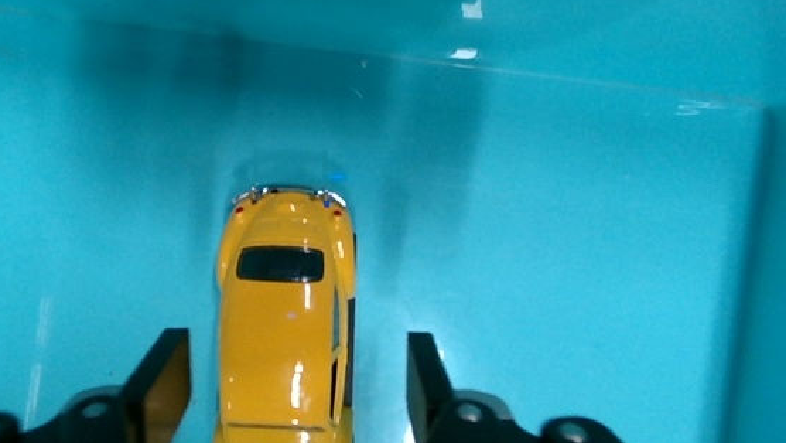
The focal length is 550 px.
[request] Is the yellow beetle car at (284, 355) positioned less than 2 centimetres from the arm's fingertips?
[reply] Yes
